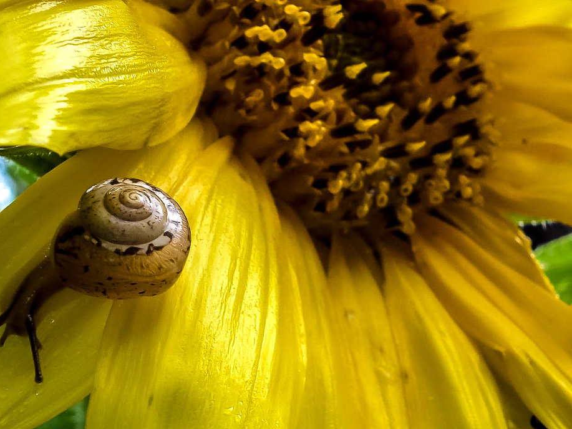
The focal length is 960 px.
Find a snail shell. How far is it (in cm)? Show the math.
Location: (122, 241)
Endpoints: (53, 260), (186, 222)
Apparent size = √((186 − 53)² + (260 − 222)²) = 138 px
Actual size ≈ 1.5 cm
Depth = focal length × actual size / apparent size = 960 × 1.5 / 138 = 10.4 cm
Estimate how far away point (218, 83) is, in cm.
13.1
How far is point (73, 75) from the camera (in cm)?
9.8
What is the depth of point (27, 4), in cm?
10.0
